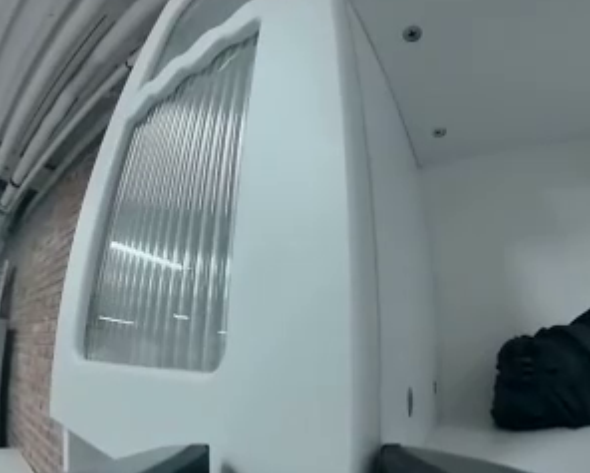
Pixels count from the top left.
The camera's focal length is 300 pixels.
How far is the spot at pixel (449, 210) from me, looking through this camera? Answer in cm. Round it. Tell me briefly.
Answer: Looks like 33 centimetres.
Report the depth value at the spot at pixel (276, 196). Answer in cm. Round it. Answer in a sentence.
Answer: It's roughly 13 centimetres from the lens.
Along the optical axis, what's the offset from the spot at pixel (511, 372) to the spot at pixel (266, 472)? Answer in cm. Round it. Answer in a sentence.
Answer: My estimate is -11 centimetres.
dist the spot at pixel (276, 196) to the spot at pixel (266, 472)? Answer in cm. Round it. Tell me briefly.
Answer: Approximately 10 centimetres.
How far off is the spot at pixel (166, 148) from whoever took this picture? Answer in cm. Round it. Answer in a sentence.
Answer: I'd say 23 centimetres.
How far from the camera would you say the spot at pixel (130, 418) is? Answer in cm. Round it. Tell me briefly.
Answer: Estimated at 13 centimetres.
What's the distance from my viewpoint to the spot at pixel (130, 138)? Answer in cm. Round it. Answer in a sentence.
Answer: It's roughly 29 centimetres from the lens.
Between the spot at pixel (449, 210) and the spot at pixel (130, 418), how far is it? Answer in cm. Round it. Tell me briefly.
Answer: Around 36 centimetres, point to point.
